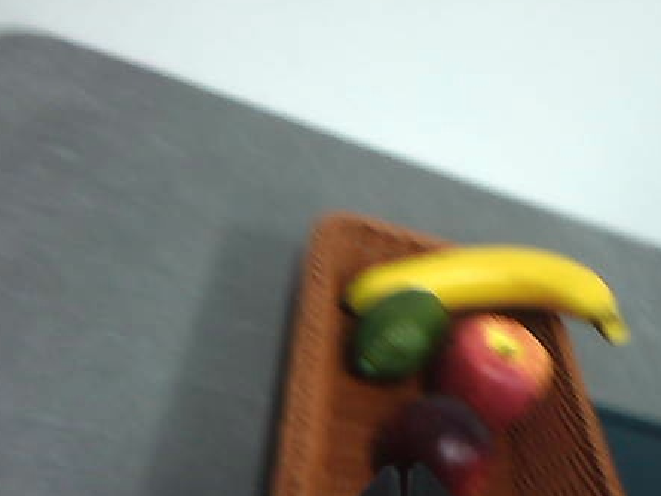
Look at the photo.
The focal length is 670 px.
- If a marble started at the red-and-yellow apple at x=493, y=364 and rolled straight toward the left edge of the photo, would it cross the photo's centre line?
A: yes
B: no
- A
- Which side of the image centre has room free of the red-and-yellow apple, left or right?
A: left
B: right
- A
